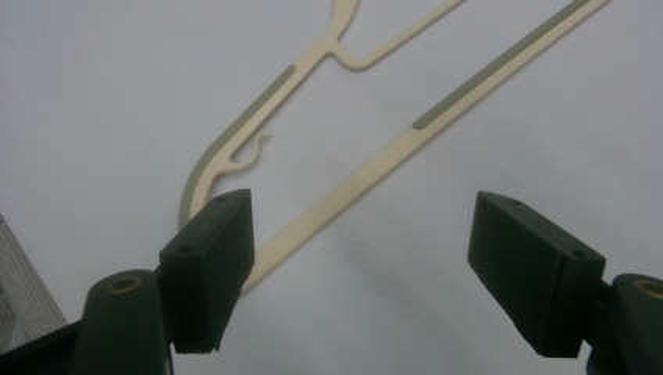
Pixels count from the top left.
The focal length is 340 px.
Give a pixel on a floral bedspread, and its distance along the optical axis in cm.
This image doesn't seem to have a floral bedspread in it.
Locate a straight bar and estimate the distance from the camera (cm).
[376, 167], 18.1 centimetres
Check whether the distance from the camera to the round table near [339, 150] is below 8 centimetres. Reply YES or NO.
This image doesn't seem to have a round table in it.
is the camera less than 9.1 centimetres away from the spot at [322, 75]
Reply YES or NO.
NO
